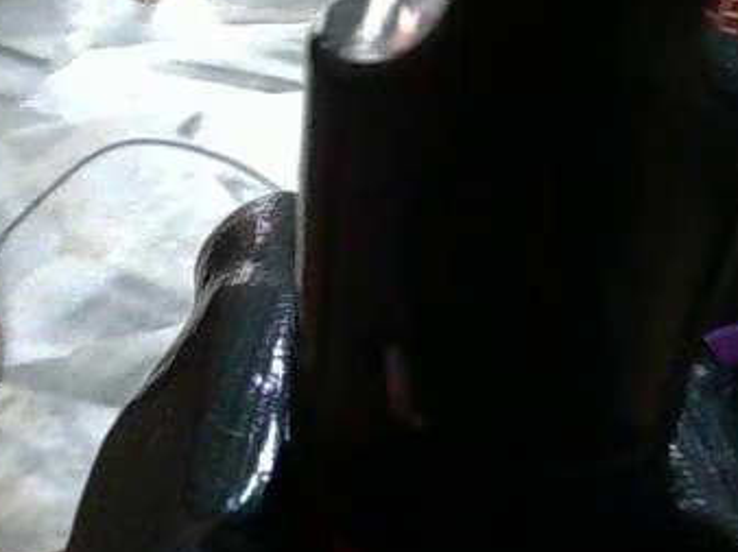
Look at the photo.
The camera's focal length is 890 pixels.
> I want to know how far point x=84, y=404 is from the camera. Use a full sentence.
The distance from the camera to point x=84, y=404 comes out to 117.5cm.
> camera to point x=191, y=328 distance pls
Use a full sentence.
Point x=191, y=328 lies at roughly 7.3cm from the camera.
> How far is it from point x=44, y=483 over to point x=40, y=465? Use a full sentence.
Taking depth into account, point x=44, y=483 and point x=40, y=465 are 2.7cm apart.
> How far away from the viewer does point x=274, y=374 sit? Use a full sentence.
From where the picture was taken, point x=274, y=374 is about 6.7cm away.
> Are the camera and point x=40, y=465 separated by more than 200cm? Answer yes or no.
no
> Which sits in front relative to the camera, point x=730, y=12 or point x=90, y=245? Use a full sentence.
Of point x=730, y=12 and point x=90, y=245, the lower depth value goes to point x=730, y=12.
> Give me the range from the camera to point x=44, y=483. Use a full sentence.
Point x=44, y=483 is at a depth of 108.0cm.
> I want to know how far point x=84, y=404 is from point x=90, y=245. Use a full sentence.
Taking depth into account, point x=84, y=404 and point x=90, y=245 are 33.6cm apart.
